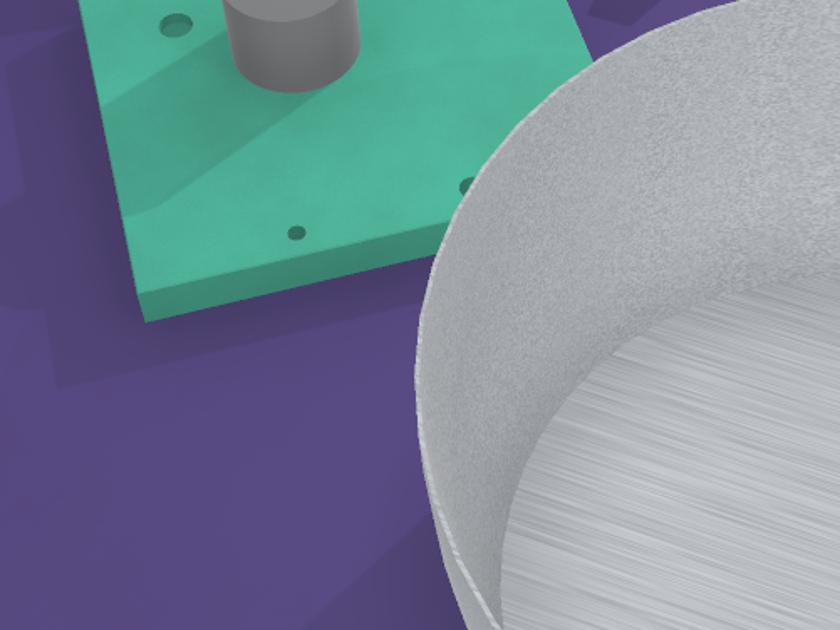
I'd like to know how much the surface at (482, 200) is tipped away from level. 89°
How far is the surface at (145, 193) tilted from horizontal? 0°
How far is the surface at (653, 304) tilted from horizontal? 74°
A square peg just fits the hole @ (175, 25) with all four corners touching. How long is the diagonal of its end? 1cm
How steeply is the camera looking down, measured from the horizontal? 55°
